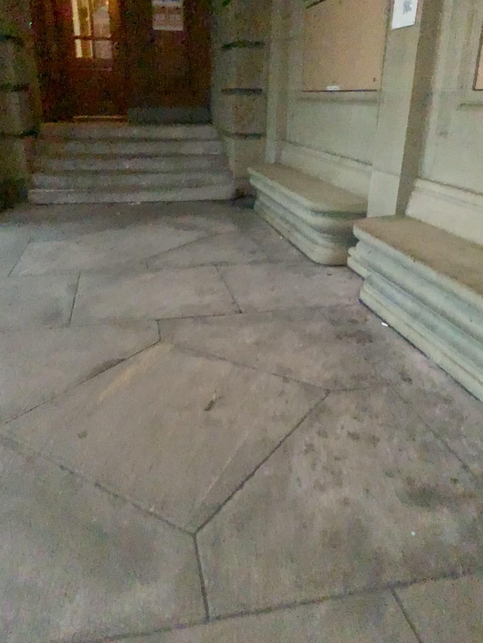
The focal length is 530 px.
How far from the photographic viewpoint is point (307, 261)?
4203 mm

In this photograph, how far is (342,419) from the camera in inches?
85.0

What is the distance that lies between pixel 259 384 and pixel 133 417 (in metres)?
0.59

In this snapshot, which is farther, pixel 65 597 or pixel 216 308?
pixel 216 308

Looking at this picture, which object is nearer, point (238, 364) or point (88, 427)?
point (88, 427)

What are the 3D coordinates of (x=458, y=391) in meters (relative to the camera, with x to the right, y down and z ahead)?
(0.96, 0.34, 2.36)

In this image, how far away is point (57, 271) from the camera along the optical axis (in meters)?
3.91

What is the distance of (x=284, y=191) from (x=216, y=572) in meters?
3.84

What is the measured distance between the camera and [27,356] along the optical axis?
2.65m

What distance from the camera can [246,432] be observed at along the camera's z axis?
2.08 meters

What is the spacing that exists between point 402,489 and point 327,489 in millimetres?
251

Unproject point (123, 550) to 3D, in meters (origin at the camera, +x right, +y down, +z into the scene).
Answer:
(-0.34, 0.68, 1.53)

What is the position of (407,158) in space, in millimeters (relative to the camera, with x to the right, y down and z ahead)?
(1046, -980, 3330)

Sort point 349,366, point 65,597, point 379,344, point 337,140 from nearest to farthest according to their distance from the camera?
point 65,597 < point 349,366 < point 379,344 < point 337,140

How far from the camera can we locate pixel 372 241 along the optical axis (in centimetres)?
307

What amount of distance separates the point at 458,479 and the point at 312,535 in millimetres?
589

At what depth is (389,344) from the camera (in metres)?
2.82

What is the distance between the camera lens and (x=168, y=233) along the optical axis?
4.96 m

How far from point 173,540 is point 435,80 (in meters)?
2.91

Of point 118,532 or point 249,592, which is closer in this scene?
point 249,592

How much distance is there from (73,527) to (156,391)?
0.82 m

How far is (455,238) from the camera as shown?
291cm

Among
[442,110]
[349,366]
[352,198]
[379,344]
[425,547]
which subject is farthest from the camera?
[352,198]
